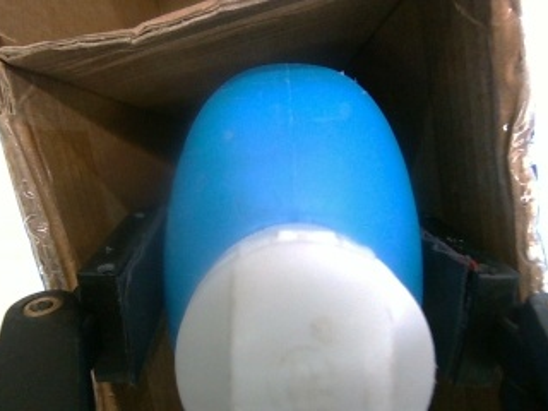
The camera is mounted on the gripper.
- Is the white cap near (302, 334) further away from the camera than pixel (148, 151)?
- No
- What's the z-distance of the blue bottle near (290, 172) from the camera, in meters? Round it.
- 0.07 meters
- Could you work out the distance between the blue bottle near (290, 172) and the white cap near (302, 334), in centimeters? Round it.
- 3 centimeters
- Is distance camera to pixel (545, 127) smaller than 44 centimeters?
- Yes
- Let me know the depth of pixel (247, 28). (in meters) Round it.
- 0.08 meters
